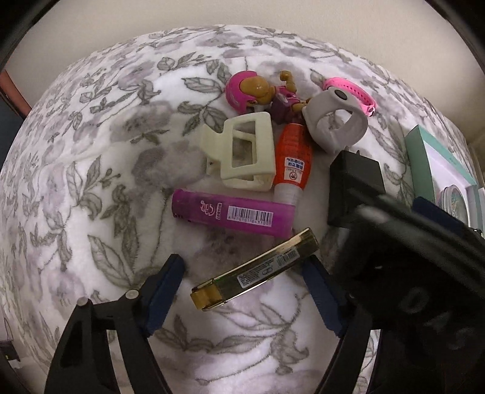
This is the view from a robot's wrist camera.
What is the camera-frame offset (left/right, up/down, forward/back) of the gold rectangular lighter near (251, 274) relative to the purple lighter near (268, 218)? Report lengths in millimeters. left: 10 millimeters, down: 31 millimeters, back: 5 millimeters
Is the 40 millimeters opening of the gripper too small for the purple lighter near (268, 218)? no
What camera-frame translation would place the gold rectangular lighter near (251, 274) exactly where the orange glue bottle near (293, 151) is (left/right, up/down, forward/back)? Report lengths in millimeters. right: 31 millimeters, up: 76 millimeters, forward: 23 millimeters
